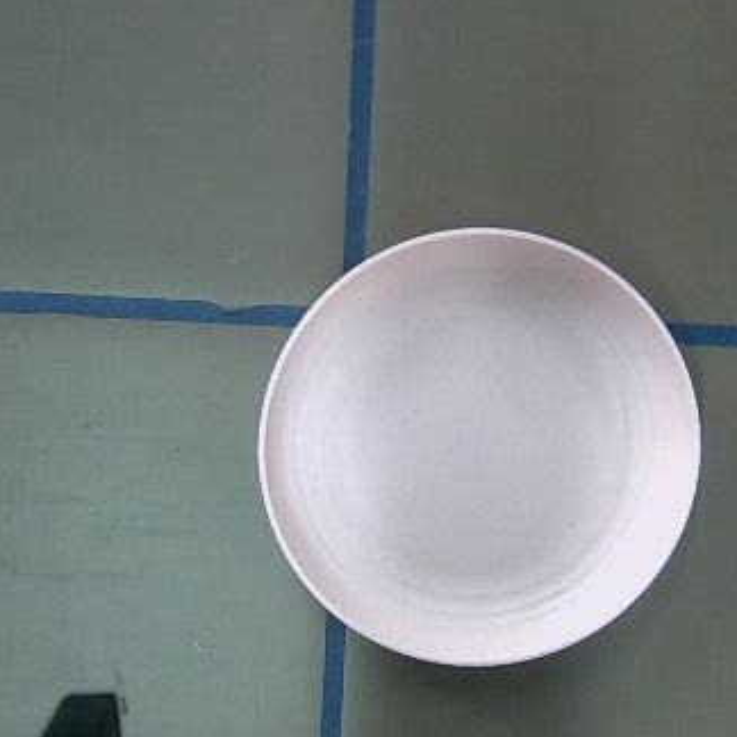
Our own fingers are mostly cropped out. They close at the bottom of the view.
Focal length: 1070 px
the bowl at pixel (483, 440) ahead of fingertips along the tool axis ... 34.3 centimetres
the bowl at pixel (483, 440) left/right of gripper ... Right
